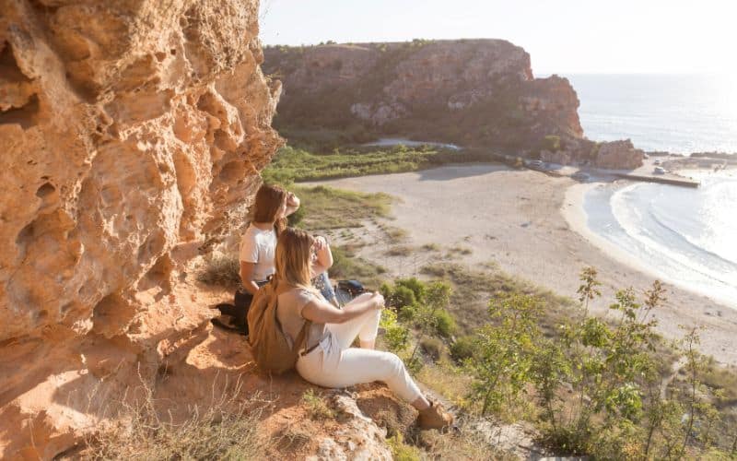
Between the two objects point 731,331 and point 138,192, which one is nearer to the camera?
point 138,192

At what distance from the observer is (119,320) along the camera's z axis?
3996 millimetres

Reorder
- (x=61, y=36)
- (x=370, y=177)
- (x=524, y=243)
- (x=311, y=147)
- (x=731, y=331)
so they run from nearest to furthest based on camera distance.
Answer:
(x=61, y=36), (x=731, y=331), (x=524, y=243), (x=370, y=177), (x=311, y=147)

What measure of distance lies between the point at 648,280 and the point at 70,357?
65.2ft

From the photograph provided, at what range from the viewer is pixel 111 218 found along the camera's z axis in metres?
3.56

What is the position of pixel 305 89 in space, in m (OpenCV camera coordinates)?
(-6.38, -14.21, 55.28)

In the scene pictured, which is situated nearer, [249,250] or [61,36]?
[61,36]

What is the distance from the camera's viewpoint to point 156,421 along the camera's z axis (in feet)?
12.8

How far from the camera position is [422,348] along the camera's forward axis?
466 inches

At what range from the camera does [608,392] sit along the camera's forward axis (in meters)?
5.23

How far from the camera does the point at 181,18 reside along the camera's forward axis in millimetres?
3832

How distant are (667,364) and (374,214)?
583 inches

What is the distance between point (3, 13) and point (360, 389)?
3.68 m

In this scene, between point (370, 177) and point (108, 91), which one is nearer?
point (108, 91)

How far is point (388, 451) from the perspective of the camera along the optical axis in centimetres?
407

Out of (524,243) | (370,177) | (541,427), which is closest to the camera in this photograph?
(541,427)

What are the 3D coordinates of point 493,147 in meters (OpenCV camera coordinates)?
(10.44, -6.97, 45.72)

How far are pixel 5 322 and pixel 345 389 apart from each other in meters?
2.47

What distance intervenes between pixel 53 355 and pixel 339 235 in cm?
1820

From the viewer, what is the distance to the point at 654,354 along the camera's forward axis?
1312 cm

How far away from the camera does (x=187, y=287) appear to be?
6230mm

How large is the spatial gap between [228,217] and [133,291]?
2835 millimetres

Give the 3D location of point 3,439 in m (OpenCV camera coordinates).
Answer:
(-2.18, 1.24, 3.26)
